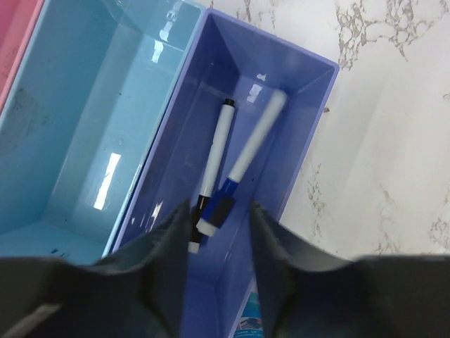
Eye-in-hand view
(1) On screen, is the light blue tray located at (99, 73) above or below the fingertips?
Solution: In the image, the light blue tray located at (99, 73) is above the fingertips.
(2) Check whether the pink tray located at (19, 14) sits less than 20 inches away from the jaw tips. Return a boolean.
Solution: True
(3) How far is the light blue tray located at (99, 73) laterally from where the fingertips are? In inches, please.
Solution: Approximately 3.5 inches left.
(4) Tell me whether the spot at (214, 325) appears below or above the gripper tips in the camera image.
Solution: The spot at (214, 325) appears below the gripper tips in the camera image.
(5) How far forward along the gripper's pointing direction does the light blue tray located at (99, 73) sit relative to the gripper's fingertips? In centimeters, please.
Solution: It's 10.4 centimeters.
